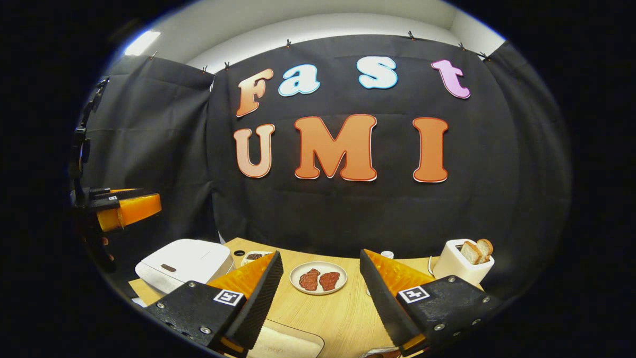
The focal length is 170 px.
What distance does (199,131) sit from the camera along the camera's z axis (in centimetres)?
96.7

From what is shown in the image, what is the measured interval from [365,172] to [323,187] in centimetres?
20.3

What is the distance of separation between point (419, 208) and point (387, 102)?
541 mm

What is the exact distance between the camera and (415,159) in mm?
631

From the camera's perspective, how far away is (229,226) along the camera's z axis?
1.030 m

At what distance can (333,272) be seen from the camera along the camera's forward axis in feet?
1.827

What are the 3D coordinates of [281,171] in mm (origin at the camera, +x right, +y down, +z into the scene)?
(-182, -40, 845)

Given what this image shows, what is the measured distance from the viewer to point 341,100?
2.325 ft

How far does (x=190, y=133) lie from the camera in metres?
0.896

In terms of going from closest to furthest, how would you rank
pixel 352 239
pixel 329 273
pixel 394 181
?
pixel 329 273
pixel 394 181
pixel 352 239

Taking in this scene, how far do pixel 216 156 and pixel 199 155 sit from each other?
15.1 centimetres

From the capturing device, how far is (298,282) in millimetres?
497

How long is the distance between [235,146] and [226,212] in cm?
49.5

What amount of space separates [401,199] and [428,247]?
0.316 metres

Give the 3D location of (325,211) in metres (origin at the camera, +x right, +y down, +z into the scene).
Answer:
(0.033, 0.173, 0.785)

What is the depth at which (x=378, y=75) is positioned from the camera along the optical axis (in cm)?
63.6

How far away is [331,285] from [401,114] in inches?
31.51

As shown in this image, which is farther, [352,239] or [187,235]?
[187,235]

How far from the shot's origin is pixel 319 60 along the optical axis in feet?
2.355

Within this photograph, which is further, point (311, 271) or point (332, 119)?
point (332, 119)

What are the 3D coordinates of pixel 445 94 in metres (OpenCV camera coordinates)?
(0.598, -0.449, 0.538)

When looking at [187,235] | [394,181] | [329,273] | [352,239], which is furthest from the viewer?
[187,235]

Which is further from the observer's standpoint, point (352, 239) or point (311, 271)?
point (352, 239)
